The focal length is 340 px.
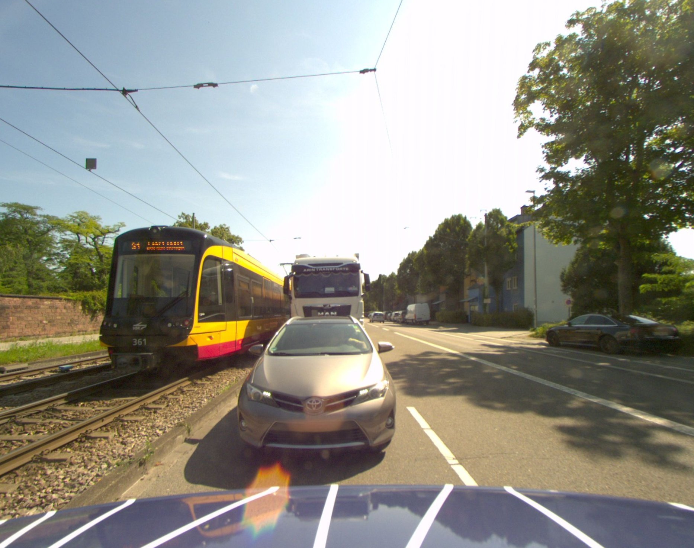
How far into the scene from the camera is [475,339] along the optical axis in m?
19.6

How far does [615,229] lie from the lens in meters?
17.3

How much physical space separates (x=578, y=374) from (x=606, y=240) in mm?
10396

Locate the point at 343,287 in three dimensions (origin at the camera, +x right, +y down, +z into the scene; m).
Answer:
(-0.16, 0.56, 12.33)

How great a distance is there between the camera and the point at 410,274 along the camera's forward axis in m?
63.6

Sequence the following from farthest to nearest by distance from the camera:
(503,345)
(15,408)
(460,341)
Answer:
(460,341)
(503,345)
(15,408)

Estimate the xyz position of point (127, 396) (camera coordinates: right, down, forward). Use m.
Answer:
(-4.60, 2.56, 6.63)

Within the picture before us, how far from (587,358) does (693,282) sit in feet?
30.3

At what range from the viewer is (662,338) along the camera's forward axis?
36.7 feet

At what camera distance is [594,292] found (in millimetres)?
21342

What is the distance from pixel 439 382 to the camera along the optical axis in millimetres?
7372

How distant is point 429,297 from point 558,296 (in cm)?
2715

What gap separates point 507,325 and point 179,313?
3134 cm

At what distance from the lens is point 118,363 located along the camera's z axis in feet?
21.0

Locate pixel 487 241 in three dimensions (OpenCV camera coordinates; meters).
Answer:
(13.00, -2.86, 32.75)

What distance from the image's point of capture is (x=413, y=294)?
213 feet

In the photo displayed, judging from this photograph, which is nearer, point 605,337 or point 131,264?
point 131,264

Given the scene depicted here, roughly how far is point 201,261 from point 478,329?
27947 mm

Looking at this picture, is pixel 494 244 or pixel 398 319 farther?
pixel 398 319

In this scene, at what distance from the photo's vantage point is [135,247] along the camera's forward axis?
740 centimetres

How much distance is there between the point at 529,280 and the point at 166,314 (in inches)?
1318

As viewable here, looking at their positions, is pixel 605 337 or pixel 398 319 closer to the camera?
pixel 605 337

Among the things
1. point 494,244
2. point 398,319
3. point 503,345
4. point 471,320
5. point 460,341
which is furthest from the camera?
point 398,319
